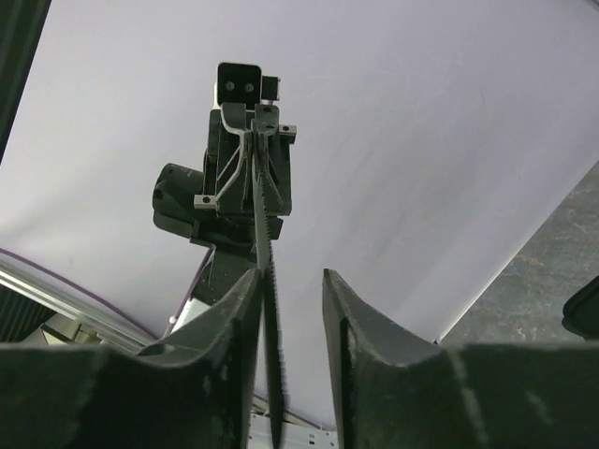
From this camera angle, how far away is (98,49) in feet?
2.095

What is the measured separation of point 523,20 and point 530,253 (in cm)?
39.3

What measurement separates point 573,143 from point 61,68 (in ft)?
3.074

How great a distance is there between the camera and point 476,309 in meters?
0.677

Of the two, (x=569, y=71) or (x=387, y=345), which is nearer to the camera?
(x=387, y=345)

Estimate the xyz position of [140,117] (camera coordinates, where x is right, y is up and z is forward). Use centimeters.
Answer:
(-29.1, 20.0, 67.4)

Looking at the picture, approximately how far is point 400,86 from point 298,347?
58.8cm

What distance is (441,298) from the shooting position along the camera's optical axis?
78.0 centimetres

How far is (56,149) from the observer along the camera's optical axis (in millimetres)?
698

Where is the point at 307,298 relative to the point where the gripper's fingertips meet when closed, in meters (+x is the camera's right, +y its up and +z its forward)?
(0.023, -0.139, 0.646)

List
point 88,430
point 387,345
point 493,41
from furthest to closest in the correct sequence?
1. point 493,41
2. point 387,345
3. point 88,430

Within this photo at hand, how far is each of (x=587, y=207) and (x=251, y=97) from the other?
21.77 inches

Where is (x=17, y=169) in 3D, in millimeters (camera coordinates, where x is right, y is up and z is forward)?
(-554, 110, 715)

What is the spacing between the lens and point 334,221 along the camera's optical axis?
2.413 feet

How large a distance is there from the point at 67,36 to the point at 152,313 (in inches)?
22.21

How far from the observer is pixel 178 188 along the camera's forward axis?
0.371 meters

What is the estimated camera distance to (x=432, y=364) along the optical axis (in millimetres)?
39

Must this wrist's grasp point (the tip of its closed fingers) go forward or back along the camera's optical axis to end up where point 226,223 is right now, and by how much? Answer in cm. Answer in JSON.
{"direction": "forward", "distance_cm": 23.0}

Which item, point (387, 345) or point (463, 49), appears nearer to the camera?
point (387, 345)

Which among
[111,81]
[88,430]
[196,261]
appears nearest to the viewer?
[88,430]

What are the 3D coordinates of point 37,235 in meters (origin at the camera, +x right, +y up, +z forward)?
(-0.545, -0.021, 0.760)

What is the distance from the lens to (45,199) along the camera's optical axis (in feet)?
2.404

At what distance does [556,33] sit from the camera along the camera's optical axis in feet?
1.989

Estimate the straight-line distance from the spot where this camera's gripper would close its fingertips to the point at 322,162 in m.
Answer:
0.569

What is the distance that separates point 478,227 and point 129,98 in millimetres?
711

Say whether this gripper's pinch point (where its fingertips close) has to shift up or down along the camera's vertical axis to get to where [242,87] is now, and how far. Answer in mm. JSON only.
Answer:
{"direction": "up", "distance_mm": 153}

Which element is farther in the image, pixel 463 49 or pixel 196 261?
pixel 196 261
